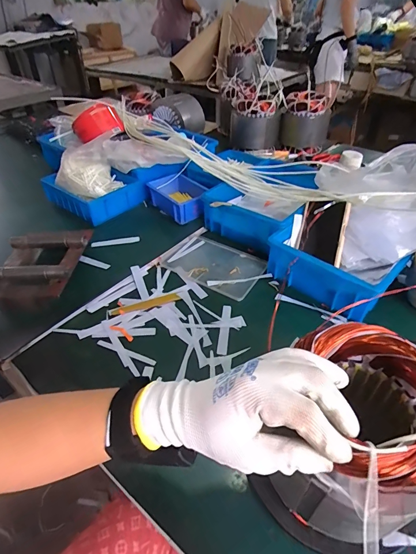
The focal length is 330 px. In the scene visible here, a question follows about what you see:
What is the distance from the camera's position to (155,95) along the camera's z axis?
1.165 metres

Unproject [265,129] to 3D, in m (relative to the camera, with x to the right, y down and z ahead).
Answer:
(0.179, -0.457, 1.036)

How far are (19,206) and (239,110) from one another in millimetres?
683

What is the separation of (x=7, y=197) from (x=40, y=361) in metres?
0.540

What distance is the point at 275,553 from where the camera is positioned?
0.324 metres

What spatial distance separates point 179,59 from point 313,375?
1.562 meters

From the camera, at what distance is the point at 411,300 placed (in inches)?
22.57

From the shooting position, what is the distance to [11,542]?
0.943 metres

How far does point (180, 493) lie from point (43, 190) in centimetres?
74.4

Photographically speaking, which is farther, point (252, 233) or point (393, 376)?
point (252, 233)

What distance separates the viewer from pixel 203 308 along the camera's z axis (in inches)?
22.42

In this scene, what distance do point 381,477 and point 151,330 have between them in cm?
37.5

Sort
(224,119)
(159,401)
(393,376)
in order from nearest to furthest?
(159,401) < (393,376) < (224,119)

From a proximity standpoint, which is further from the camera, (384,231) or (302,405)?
(384,231)

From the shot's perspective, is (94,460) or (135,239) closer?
(94,460)

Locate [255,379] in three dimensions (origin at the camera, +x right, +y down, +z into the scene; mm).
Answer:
(33, 71, 232)

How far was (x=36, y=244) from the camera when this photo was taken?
2.114 ft

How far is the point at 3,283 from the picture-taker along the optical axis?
0.562 metres

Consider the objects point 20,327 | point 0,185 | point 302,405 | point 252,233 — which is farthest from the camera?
point 0,185

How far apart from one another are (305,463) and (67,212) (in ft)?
2.458

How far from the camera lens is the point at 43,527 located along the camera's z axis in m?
0.973

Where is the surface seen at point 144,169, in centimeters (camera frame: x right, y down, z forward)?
(-15.0, -25.7, 79.8)

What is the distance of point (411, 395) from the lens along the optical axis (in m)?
0.295
